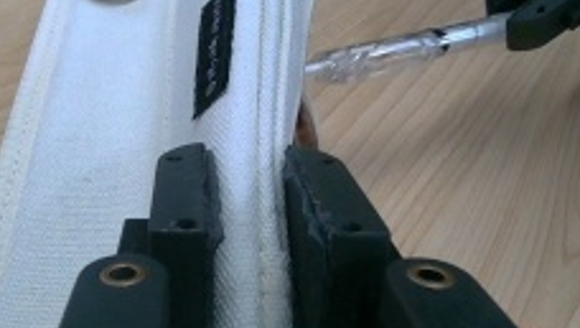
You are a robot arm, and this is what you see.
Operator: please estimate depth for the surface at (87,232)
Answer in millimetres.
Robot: I'd say 167 mm.
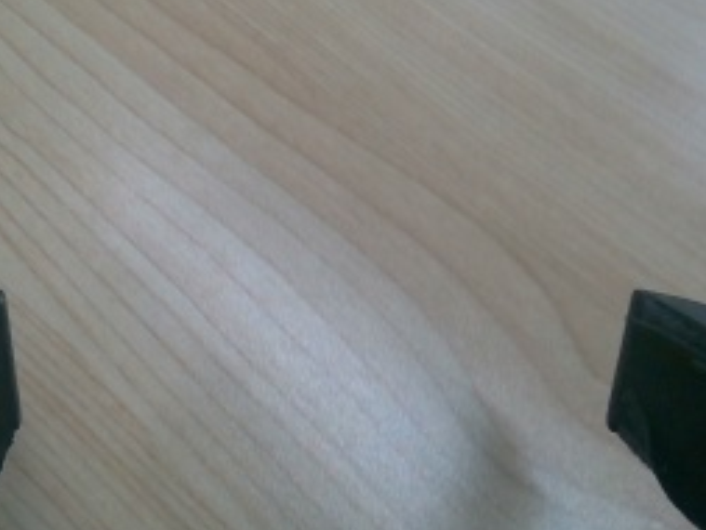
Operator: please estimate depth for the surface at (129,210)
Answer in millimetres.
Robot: I'd say 136 mm.
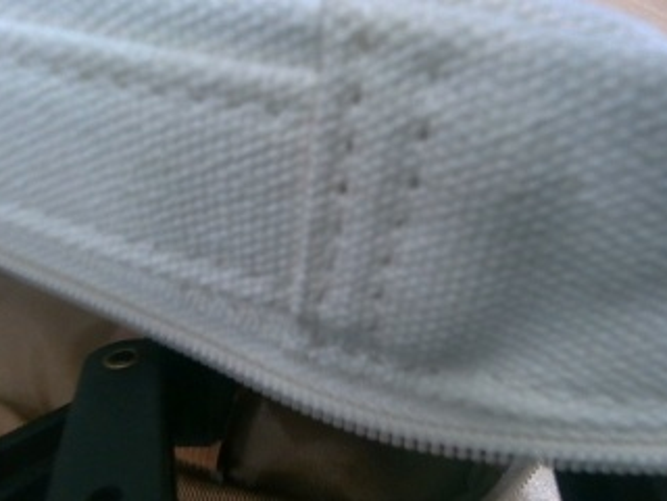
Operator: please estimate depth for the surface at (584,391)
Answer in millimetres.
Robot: I'd say 52 mm.
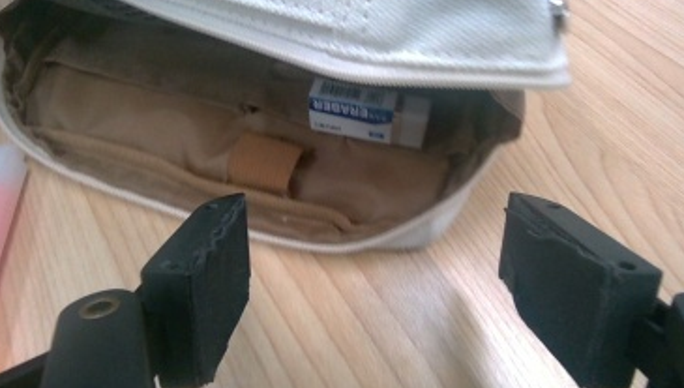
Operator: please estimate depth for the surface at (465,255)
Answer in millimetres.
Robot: I'd say 144 mm.
